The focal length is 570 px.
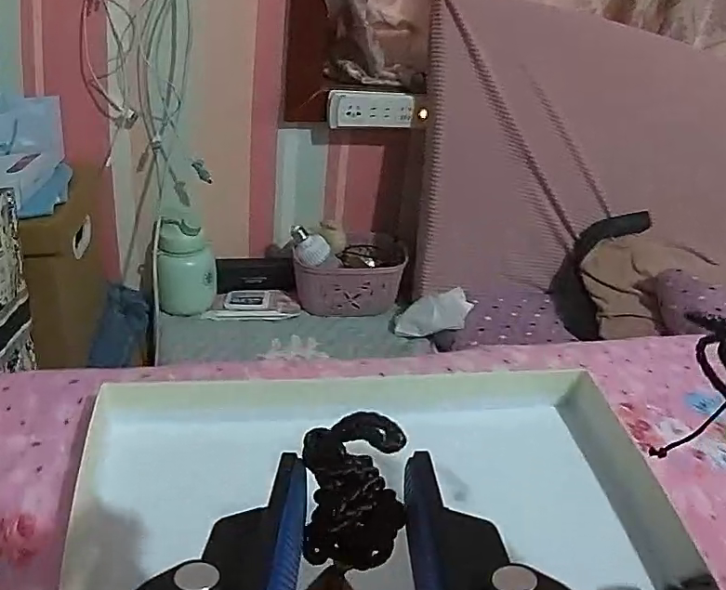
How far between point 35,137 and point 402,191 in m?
0.643

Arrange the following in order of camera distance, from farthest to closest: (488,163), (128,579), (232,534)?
(488,163), (128,579), (232,534)

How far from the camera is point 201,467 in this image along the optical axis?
0.316 metres

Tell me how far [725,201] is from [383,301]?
2.710 feet

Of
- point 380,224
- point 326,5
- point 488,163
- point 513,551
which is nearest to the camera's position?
point 513,551

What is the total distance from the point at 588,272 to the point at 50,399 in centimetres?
89.2

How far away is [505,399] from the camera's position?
0.385m

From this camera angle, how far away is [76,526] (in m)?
0.241

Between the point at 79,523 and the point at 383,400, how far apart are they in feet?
0.655

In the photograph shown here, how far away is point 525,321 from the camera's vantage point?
949mm

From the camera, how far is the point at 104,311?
0.947 meters

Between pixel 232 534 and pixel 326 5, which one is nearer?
pixel 232 534

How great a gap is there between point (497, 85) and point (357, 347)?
491mm

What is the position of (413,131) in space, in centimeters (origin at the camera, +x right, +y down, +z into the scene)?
(8.8, -28.6, 97.5)

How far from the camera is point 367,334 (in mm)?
969

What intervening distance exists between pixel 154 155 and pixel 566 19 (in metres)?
0.749

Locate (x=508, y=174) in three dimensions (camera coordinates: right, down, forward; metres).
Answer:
(0.244, -0.206, 0.939)

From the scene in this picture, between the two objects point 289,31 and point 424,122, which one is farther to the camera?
point 424,122

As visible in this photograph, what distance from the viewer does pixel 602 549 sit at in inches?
11.55

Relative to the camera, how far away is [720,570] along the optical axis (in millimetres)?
269

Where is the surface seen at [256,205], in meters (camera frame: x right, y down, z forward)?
(-0.189, -0.160, 1.006)

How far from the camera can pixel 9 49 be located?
2.443 ft

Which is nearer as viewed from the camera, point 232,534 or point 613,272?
point 232,534
